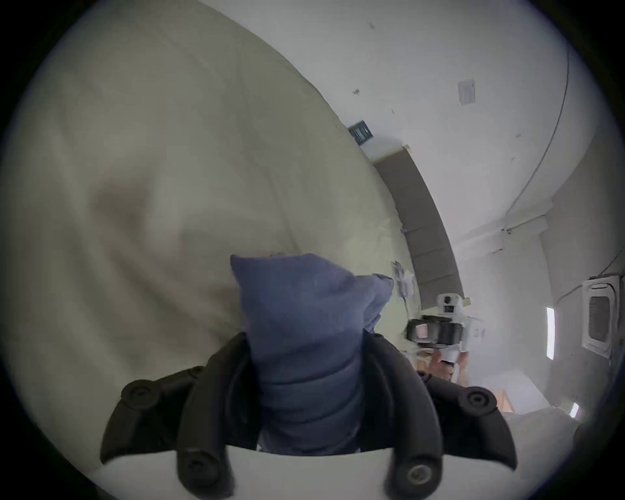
<question>If I'm looking through this camera, how far away is the surface at x=403, y=272?
[A] 0.392 m [B] 0.816 m</question>
<answer>[B]</answer>
<question>What's the spatial distance between the surface at x=299, y=166 and the surface at x=195, y=191?
[A] 0.186 m [B] 0.306 m</question>
<answer>[A]</answer>
<question>What's the distance to the surface at x=195, y=191 from the camera position?
[A] 0.118 m [B] 0.067 m [C] 0.207 m [D] 0.038 m</question>
<answer>[A]</answer>
